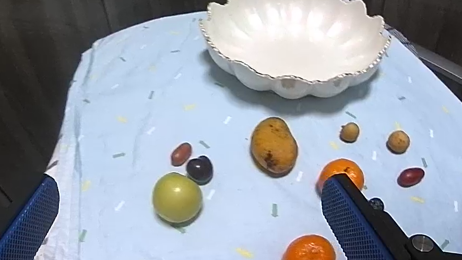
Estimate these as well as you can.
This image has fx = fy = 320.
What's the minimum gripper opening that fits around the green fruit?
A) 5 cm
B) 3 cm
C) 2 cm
A
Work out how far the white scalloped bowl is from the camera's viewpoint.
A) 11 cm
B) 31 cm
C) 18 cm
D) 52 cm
D
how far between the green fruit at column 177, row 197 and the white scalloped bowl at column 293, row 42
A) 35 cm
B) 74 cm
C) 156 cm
A
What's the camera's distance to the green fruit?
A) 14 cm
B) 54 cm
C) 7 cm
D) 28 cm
D
